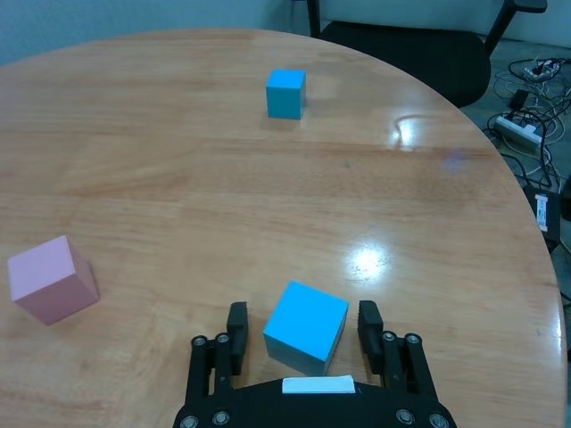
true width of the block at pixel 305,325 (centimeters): 3.0
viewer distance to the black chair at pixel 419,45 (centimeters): 106.9
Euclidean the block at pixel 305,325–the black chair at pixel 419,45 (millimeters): 1161
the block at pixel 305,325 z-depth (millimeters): 149
